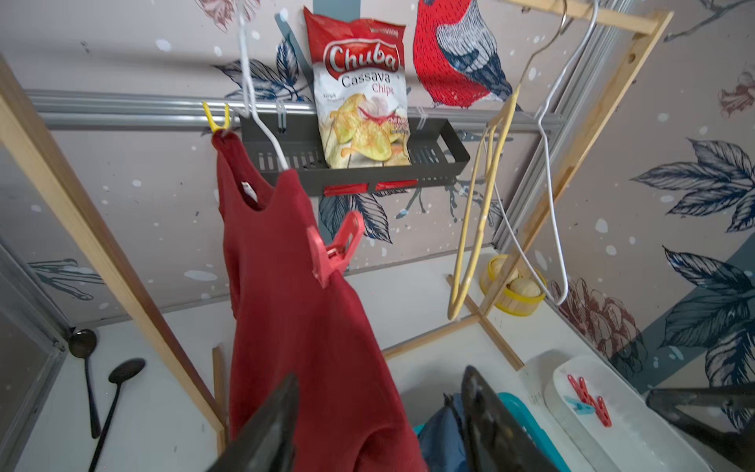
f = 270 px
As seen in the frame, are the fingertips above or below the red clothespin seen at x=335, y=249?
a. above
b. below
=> b
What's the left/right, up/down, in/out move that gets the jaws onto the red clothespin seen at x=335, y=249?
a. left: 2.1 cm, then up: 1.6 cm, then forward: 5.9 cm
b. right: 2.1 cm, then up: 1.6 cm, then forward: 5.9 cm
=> a
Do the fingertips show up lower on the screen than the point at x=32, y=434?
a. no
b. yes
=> a
